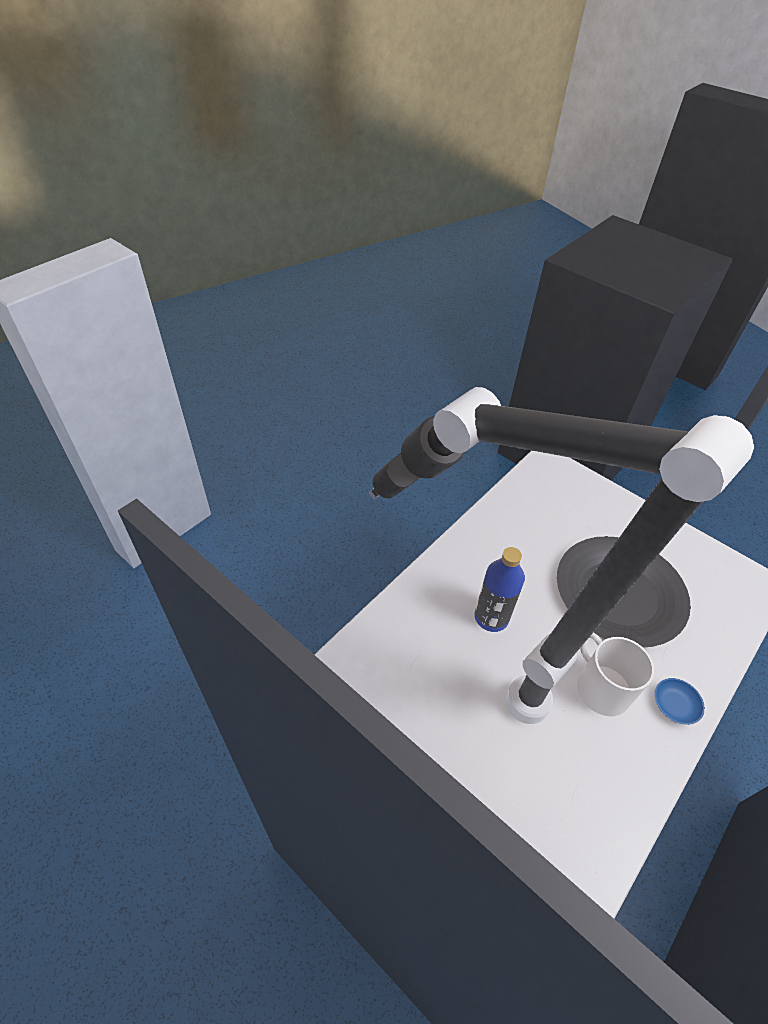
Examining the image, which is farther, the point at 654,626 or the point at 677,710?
the point at 654,626

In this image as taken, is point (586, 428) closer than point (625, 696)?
Yes

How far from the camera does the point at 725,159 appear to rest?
2.324m

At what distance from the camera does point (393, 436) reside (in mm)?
2614

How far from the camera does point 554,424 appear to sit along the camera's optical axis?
0.610 m

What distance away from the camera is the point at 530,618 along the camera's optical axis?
1.116 meters

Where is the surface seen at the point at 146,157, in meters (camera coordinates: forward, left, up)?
(2.741, 1.061, 1.584)

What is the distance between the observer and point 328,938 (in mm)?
1476

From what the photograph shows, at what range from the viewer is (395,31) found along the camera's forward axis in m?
2.947

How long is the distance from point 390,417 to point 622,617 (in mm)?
1734

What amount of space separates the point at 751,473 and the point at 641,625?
5.975ft

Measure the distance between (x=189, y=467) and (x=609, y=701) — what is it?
1568mm

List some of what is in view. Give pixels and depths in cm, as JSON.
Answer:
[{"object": "bowl", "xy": [679, 701], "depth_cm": 101.9}, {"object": "mug", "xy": [619, 669], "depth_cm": 104.1}]

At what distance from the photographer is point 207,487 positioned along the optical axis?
7.846 feet

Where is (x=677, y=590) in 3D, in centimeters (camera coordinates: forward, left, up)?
(114.8, -54.9, -14.7)

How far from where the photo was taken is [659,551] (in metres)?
0.625

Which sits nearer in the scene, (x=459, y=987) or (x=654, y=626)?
(x=459, y=987)

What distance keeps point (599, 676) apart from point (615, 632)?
0.546 feet
